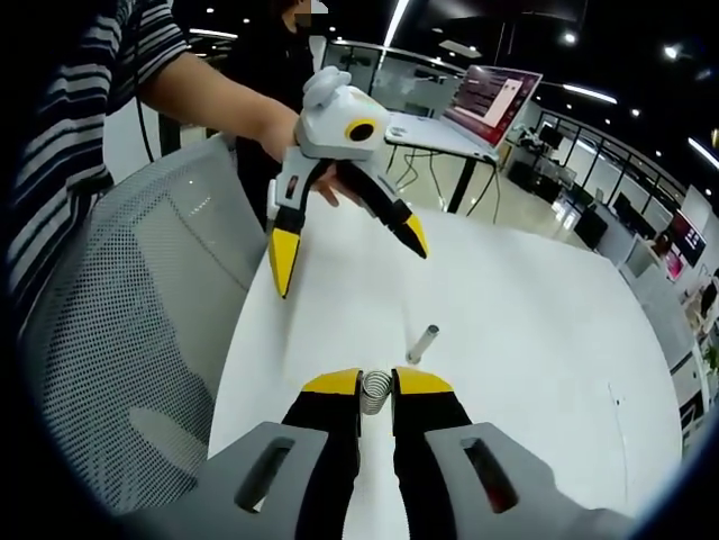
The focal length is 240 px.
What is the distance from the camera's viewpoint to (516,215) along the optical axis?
2.852 metres

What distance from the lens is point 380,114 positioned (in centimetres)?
17.3

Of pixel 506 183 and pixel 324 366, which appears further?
pixel 506 183

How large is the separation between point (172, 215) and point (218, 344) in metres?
0.153

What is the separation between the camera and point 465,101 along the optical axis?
1.770ft

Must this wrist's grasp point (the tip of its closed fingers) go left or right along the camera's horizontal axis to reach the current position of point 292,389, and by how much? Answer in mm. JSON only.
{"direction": "left", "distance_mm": 74}

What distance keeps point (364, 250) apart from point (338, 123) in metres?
0.216

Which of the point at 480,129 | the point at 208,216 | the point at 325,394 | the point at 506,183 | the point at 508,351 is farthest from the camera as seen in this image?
the point at 506,183

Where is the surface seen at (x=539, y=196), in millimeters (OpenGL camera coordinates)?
(3672, 1533, -3988)

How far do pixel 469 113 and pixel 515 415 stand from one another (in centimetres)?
69.3

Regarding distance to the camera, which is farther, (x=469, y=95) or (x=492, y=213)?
(x=492, y=213)

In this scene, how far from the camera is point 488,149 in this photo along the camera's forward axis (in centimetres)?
44.6

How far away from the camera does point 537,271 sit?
42.0cm

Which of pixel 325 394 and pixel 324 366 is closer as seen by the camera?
pixel 325 394

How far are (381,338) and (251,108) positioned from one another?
11.54 inches

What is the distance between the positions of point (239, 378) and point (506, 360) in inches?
12.03

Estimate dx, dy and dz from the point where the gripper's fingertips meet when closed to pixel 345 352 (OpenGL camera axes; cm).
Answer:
(-2.8, -2.5, -10.7)

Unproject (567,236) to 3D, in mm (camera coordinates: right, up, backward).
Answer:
(3366, 523, -2961)

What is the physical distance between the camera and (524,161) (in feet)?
12.866

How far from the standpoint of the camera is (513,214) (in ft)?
9.381

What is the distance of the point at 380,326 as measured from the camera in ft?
0.866

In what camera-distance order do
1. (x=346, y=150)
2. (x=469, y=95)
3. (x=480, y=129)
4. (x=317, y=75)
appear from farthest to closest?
1. (x=469, y=95)
2. (x=480, y=129)
3. (x=346, y=150)
4. (x=317, y=75)

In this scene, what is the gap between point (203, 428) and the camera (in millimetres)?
158

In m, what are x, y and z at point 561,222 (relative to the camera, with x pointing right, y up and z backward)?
(3.720, 0.881, -3.437)

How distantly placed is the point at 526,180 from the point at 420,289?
5.274m

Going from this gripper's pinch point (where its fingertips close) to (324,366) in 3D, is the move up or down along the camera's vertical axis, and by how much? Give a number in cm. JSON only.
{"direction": "down", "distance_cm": 3.4}

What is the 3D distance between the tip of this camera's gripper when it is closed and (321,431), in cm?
7.2
